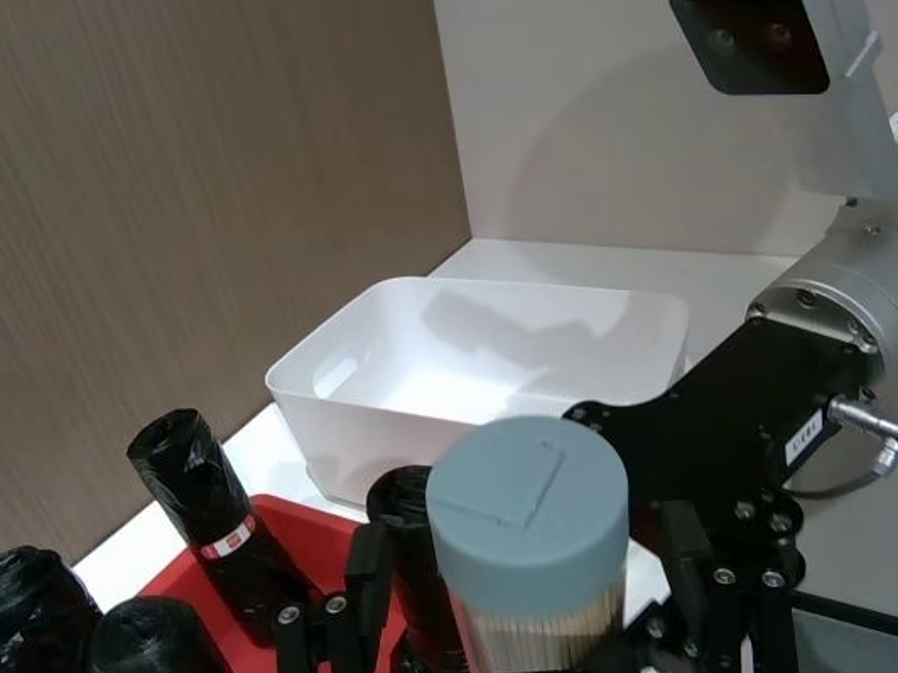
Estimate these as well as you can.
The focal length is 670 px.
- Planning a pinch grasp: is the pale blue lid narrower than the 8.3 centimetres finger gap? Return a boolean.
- true
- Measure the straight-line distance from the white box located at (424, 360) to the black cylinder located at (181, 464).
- roughly 32.4 centimetres
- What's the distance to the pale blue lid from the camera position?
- roughly 15.0 centimetres
